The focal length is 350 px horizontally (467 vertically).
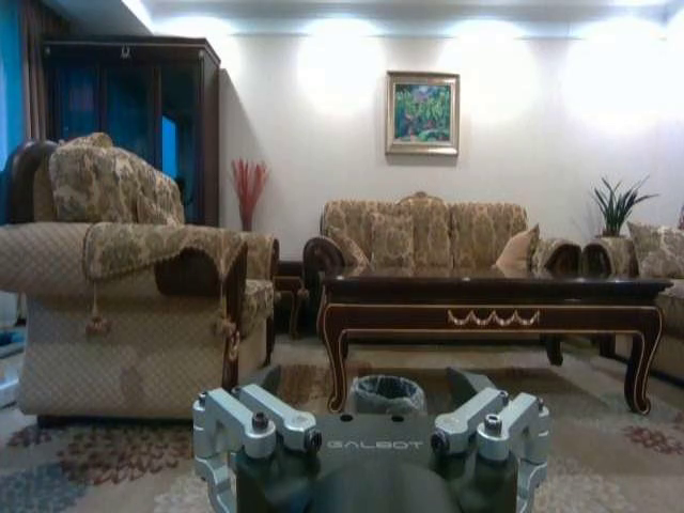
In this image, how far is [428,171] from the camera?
3683mm

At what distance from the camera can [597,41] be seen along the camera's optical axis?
3642 millimetres

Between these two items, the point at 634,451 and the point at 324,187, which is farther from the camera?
the point at 324,187

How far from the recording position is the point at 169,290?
134.1 cm

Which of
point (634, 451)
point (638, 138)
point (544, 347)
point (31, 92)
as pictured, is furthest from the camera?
point (638, 138)

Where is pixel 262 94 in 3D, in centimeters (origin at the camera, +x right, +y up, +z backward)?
(-89.4, 129.4, -366.9)

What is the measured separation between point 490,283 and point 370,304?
0.574 metres

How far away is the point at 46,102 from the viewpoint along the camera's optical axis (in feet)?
10.555

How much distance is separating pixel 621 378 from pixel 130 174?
2.928 meters

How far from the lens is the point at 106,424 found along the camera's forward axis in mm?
1517

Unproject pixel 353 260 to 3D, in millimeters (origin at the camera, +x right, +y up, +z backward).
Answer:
(54, -17, -2831)

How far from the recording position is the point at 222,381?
1.457m

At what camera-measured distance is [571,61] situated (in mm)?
3647

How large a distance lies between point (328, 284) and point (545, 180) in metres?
3.090

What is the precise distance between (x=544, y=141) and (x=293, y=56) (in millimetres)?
2754

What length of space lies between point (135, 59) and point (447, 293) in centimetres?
328.9

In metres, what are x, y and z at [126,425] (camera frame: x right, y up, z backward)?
(-0.965, -0.556, -1.503)

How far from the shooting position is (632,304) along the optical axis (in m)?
1.656

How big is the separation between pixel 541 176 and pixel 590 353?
163.0cm

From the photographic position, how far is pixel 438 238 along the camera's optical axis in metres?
3.364

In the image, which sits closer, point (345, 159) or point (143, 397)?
point (143, 397)

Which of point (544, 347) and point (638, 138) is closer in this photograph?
point (544, 347)

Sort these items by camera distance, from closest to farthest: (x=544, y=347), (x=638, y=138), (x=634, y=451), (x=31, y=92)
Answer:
(x=634, y=451) < (x=544, y=347) < (x=31, y=92) < (x=638, y=138)
